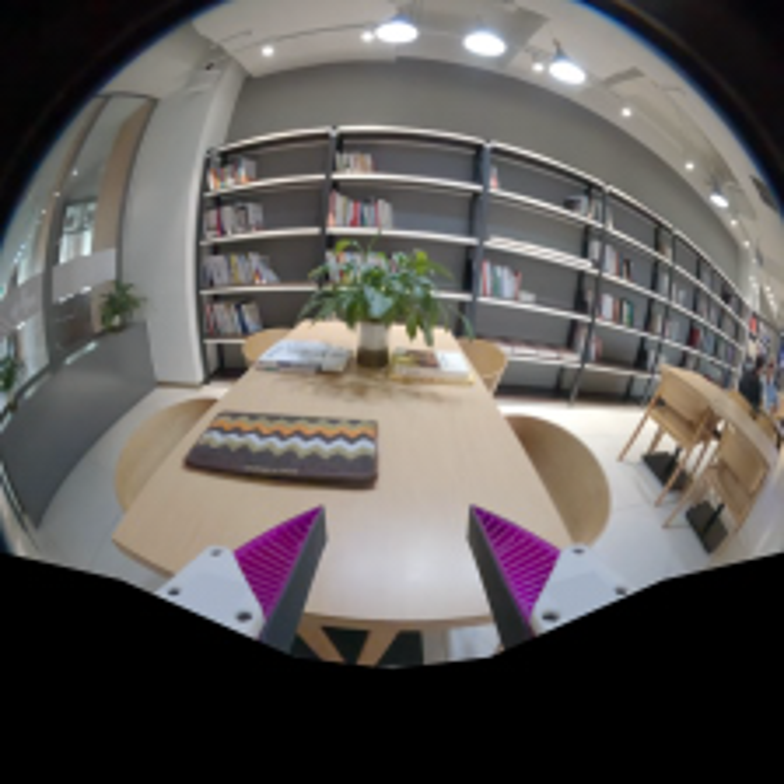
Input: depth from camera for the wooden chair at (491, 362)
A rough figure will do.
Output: 1216 millimetres
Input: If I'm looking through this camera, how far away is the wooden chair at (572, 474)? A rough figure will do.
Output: 603 millimetres
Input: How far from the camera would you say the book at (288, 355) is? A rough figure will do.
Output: 861 millimetres
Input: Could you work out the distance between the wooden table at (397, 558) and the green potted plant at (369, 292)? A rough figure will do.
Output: 569 millimetres
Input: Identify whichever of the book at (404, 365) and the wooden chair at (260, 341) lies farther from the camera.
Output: The wooden chair
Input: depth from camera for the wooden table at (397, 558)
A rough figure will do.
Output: 339 millimetres
